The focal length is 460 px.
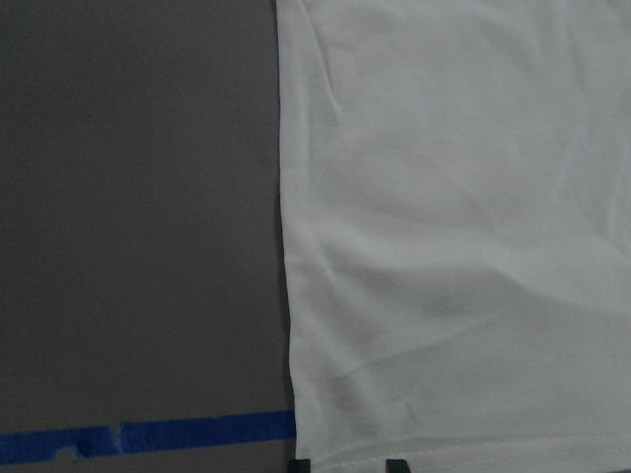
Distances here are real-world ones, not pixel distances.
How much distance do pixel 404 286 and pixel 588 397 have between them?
0.304 feet

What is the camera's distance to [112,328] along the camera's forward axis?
0.156 metres

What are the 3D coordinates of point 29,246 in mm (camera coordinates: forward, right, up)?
(151, -94, -3)

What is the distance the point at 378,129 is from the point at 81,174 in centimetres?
10.4

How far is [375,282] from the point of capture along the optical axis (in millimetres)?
171

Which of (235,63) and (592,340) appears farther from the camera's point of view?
(592,340)

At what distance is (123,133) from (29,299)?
6.3 centimetres

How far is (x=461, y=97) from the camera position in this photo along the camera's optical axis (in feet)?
0.584

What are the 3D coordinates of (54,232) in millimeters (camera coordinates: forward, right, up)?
(152, -86, 1)

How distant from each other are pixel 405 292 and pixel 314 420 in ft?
0.189

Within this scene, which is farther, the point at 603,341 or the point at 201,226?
the point at 603,341

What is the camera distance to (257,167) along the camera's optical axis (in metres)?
0.163

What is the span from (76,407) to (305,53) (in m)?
0.145

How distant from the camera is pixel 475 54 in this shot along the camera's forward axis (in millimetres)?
179

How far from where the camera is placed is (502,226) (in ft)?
0.593

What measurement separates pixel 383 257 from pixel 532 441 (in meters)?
0.097

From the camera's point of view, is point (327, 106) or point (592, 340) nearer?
point (327, 106)

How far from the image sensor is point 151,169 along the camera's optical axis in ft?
0.515

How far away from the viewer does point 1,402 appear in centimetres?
15.0

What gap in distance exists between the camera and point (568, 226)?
0.612 ft

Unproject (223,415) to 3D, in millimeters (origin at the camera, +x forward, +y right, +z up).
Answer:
(162, -32, -63)
